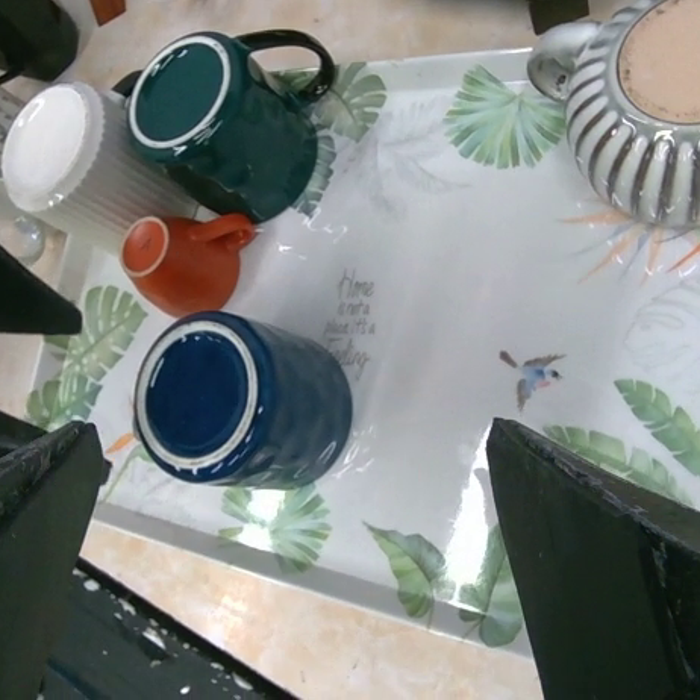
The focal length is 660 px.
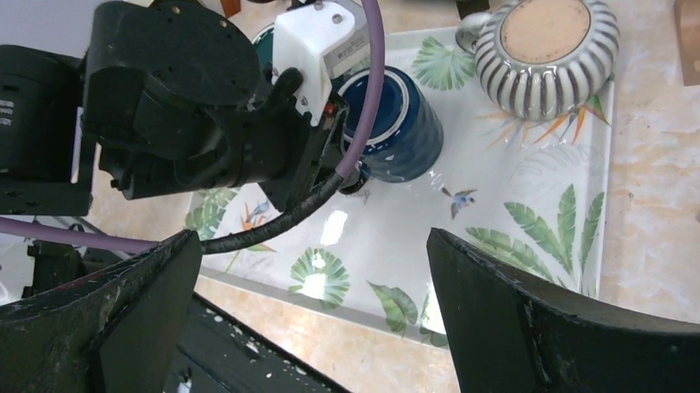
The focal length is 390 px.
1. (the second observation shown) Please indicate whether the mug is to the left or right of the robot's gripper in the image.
right
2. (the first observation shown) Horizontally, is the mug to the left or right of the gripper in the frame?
left
